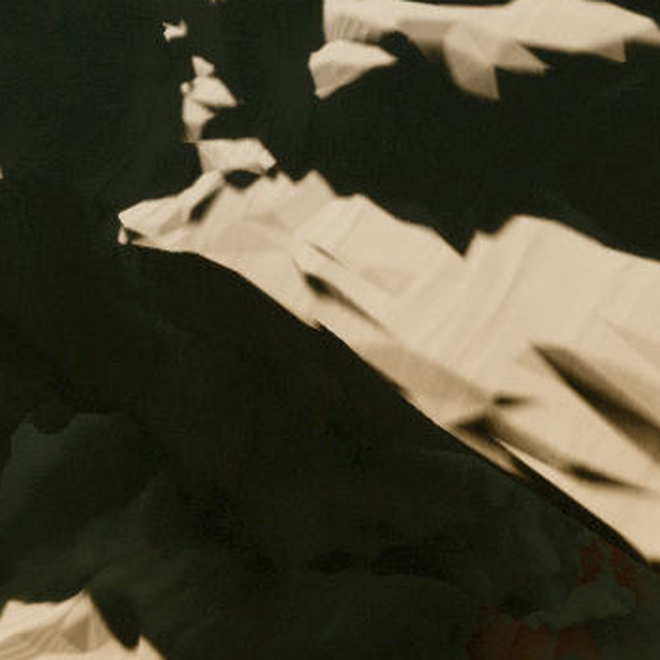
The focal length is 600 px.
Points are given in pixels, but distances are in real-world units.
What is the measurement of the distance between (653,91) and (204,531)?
12.5 m

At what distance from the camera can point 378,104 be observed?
36.9 feet

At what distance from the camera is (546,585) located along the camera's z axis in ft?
39.3

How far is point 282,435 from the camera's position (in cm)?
1424

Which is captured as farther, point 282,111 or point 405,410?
point 282,111

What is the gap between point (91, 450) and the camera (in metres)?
15.4

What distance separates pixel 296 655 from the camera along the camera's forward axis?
13.1m

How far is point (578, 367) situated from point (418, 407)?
84.0 inches

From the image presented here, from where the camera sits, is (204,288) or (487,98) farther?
(204,288)

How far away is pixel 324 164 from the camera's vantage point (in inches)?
480

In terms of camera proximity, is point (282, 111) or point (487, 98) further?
point (282, 111)

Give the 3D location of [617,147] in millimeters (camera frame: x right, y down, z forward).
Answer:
(4242, -2579, 9771)

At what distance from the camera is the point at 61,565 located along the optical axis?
13.0 metres

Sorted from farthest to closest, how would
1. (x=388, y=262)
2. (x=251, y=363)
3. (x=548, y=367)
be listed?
1. (x=251, y=363)
2. (x=388, y=262)
3. (x=548, y=367)

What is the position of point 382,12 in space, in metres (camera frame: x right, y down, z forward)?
(0.82, -5.02, 10.97)

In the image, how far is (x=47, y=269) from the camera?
1543 cm

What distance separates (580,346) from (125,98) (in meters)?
13.2

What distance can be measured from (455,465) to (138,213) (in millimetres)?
8704

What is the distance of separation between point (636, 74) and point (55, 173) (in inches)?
482

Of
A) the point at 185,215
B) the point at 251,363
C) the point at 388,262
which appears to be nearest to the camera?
the point at 388,262

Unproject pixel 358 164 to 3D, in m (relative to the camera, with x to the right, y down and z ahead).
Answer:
(0.49, -2.94, 11.98)

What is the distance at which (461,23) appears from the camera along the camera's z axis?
10.6 m

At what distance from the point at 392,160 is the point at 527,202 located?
2983 millimetres
